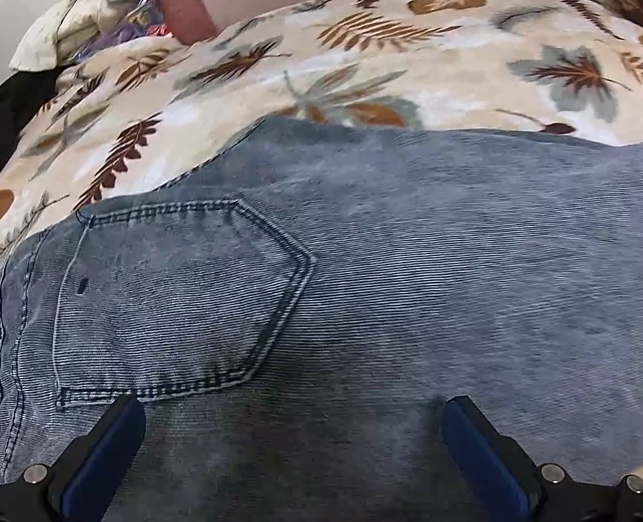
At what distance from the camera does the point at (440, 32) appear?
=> About 32.0 centimetres from the camera.
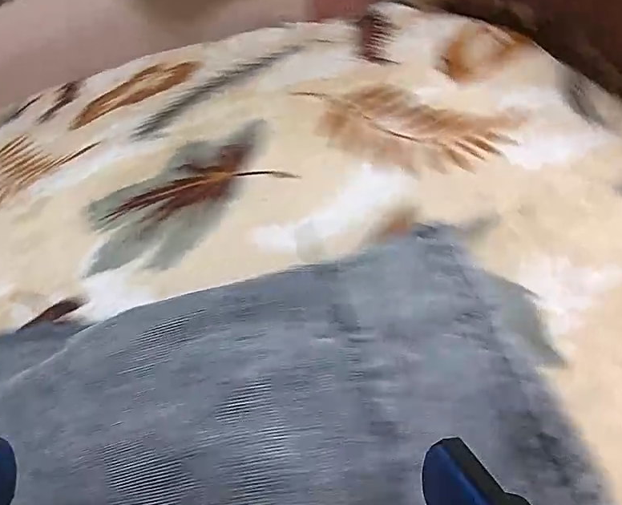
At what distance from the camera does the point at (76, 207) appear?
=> About 34.5 centimetres from the camera.
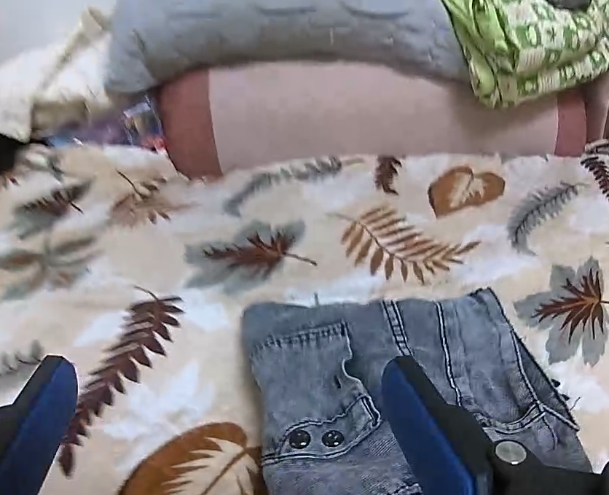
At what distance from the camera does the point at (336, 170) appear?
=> About 70.0 centimetres from the camera.
